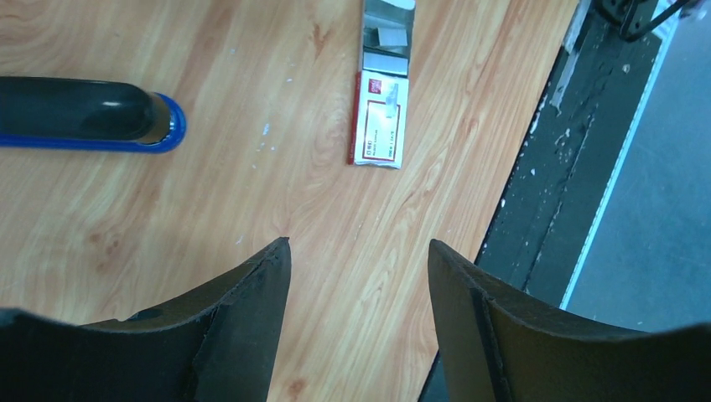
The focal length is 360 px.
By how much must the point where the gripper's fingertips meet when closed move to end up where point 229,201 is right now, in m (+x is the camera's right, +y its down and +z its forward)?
(-0.089, -0.019, 0.098)

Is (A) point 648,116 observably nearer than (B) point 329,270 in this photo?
No

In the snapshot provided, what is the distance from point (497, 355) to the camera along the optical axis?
0.074 meters

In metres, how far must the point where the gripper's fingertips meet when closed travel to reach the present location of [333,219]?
0.129

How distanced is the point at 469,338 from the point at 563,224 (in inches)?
12.42

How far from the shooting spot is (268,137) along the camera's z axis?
252 millimetres

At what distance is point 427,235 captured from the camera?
0.308 meters

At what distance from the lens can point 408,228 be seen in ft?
0.986

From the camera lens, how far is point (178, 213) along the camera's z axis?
23.7cm

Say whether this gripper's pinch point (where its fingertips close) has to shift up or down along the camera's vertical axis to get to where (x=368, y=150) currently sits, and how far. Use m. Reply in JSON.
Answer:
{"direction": "up", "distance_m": 0.057}

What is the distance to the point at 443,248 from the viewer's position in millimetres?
130

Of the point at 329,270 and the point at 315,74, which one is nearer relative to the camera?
the point at 315,74

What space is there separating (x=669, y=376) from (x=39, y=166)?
0.917ft

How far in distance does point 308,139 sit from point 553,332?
22.4cm

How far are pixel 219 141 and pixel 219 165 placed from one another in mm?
16

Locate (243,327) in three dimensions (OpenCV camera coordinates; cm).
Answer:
(-2.9, 3.0, 8.8)

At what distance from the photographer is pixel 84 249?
22.0cm

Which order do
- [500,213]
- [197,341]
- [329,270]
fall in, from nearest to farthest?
[197,341] < [329,270] < [500,213]

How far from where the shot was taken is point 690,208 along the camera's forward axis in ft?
1.407

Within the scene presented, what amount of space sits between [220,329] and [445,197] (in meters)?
0.258

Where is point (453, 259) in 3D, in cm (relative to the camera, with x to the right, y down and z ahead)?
(2.9, 1.8, 11.7)

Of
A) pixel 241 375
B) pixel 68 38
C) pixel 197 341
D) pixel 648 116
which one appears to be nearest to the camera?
pixel 197 341

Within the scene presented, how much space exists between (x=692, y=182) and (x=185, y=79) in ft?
1.778

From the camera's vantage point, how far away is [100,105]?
16.4cm

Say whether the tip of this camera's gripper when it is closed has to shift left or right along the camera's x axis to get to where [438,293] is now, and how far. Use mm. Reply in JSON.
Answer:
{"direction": "right", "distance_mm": 28}

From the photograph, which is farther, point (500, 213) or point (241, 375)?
point (500, 213)

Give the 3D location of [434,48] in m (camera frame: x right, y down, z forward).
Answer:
(0.058, -0.125, 0.289)
